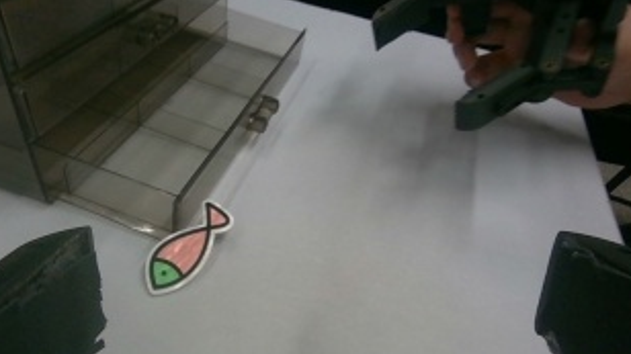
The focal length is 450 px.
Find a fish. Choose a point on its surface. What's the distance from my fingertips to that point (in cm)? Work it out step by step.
Where the fingertips would meet: pixel (314, 258), depth ≈ 11.4 cm
Fish: pixel (181, 252), depth ≈ 21.8 cm
Forward = object depth − fingertip depth = 21.8 − 11.4 = 10.4 cm
Right of the fingertips ≈ -5.6 cm
Down from the fingertips ≈ 0.4 cm
Total distance = √(forward² + right² + down²) = √(10.4² + (-5.6)² + 0.4²) = 11.8 cm
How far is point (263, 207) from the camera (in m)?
0.256
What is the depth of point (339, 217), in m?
0.258
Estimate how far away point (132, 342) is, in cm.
18.9
